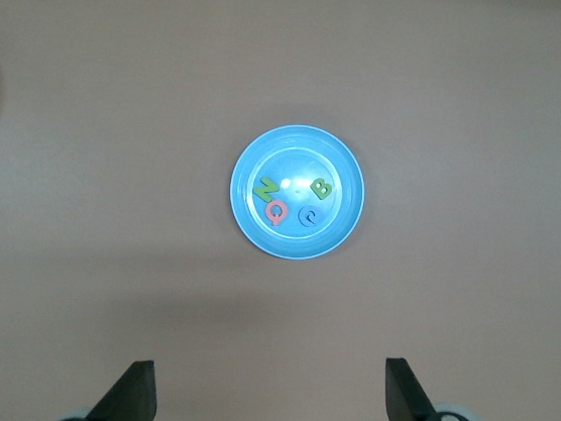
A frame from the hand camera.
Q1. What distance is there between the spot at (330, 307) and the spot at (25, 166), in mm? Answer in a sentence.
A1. The Euclidean distance from the spot at (330, 307) to the spot at (25, 166) measures 516 millimetres.

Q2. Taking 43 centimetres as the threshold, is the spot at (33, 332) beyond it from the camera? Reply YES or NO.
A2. YES

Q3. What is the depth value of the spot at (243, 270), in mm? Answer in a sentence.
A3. The spot at (243, 270) is at a depth of 604 millimetres.

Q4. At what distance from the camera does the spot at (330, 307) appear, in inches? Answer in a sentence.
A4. The spot at (330, 307) lies at roughly 24 inches from the camera.

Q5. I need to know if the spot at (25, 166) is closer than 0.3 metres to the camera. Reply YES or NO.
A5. NO

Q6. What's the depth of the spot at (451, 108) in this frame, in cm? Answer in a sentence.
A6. The distance between the lens and the spot at (451, 108) is 60 centimetres.

